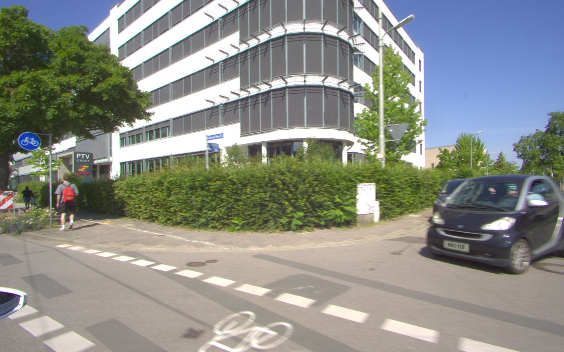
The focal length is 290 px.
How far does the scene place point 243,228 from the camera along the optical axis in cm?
876

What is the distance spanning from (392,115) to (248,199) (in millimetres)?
10684

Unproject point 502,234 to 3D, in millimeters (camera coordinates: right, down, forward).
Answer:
(3423, 795, 4482)

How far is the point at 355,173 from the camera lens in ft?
31.2

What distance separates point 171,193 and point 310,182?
494cm

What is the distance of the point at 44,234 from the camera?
8.88 metres

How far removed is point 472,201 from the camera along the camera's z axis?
20.4 ft

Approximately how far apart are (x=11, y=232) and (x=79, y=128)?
4509 mm

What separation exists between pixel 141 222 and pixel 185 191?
2.94 m

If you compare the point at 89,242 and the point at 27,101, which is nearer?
the point at 89,242

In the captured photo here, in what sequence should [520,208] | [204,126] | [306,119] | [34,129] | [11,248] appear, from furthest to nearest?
[204,126], [306,119], [34,129], [11,248], [520,208]

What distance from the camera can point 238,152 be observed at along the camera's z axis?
610 inches

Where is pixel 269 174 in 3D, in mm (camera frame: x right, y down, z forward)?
(-381, -208, 8560)

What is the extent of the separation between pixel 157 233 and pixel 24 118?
7318mm

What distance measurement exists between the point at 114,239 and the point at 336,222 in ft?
21.3

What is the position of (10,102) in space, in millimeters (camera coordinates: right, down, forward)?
(-9169, -2570, 9712)

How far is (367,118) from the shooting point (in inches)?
639

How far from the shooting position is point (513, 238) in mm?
4381

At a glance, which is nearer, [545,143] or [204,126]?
[204,126]

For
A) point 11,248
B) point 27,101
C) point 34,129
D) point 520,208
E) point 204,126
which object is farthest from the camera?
point 204,126

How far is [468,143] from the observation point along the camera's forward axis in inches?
2491

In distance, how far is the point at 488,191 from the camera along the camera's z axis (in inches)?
247
